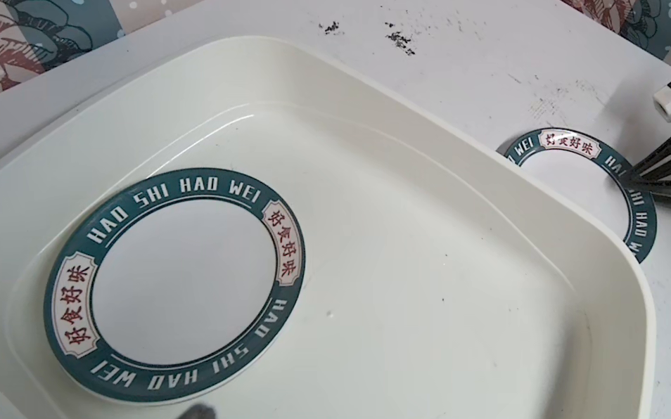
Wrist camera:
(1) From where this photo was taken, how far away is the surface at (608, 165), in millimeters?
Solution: Approximately 501 millimeters.
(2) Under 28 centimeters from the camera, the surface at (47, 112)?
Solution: No.
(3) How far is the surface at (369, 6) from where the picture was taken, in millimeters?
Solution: Approximately 650 millimeters.
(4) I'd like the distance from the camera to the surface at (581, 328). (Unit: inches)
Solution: Approximately 16.0 inches.
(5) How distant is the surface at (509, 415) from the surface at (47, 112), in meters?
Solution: Approximately 0.511 meters.
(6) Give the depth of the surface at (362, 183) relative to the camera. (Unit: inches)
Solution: Approximately 19.5 inches.
